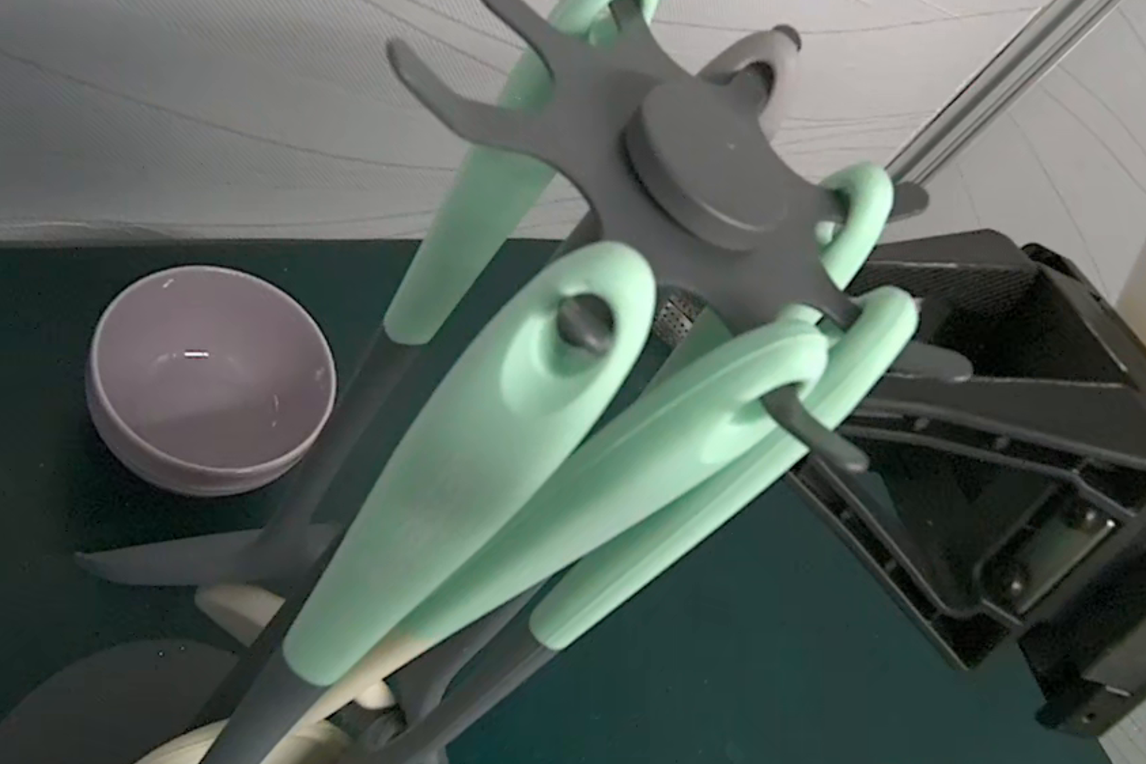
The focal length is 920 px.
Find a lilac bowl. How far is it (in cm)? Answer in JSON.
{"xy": [210, 358], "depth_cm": 48.8}
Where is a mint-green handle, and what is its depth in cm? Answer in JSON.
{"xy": [518, 403], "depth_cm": 11.8}
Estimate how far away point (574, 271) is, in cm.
11.6
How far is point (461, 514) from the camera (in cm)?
13.1
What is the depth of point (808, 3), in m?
0.655
